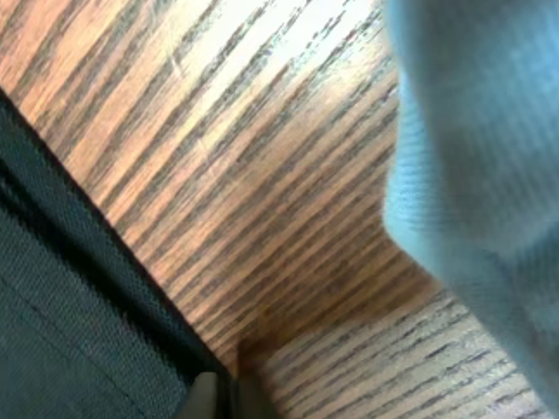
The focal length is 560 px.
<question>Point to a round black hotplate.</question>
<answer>Not in this picture</answer>
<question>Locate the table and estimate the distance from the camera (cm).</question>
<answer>(248, 115), 8.7 cm</answer>
